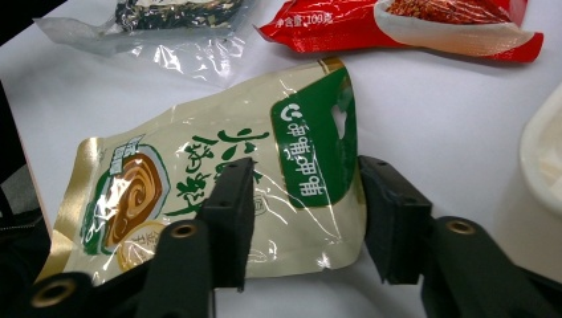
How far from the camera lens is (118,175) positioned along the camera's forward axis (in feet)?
0.531

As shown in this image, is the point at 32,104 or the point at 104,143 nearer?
the point at 104,143

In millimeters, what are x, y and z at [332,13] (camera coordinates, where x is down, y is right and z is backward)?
(-83, 30, -164)

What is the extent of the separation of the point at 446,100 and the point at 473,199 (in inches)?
2.10

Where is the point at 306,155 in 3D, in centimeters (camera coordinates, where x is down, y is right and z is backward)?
(-0.1, 1.1, -11.8)

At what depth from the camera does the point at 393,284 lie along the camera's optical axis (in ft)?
0.245

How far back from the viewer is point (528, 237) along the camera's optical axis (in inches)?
3.94

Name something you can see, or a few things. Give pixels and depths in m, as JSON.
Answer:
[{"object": "pouch", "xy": [219, 153], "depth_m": 0.148}]

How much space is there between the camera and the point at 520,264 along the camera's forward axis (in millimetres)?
98

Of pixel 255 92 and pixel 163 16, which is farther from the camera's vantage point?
pixel 163 16

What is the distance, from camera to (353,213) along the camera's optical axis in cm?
9.5

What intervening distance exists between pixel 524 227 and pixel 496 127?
46 millimetres

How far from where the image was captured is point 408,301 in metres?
0.101

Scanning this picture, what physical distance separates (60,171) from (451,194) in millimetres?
243

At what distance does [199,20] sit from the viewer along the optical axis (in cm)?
23.6

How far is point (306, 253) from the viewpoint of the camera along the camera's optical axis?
117 millimetres

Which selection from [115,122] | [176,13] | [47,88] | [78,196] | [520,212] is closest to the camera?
[520,212]

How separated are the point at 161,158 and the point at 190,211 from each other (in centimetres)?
4.5
